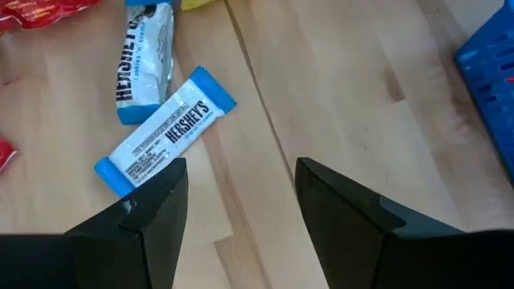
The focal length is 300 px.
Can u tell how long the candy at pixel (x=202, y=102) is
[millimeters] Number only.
91
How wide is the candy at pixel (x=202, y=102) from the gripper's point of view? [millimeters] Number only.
28
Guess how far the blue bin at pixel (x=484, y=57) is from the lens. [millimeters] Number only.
161
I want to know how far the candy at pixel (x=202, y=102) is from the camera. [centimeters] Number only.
18.2
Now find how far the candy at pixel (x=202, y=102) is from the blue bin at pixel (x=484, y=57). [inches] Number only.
6.3
